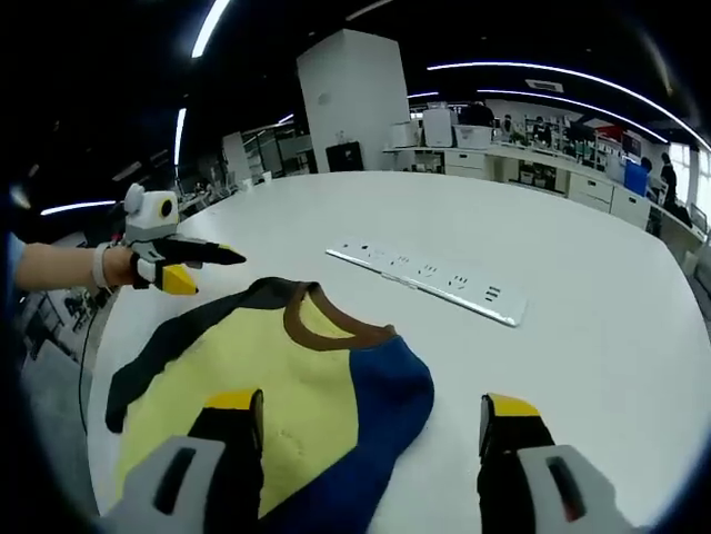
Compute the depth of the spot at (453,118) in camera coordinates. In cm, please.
169 cm.
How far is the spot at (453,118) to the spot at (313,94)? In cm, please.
188 cm.
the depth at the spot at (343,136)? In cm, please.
240 cm.
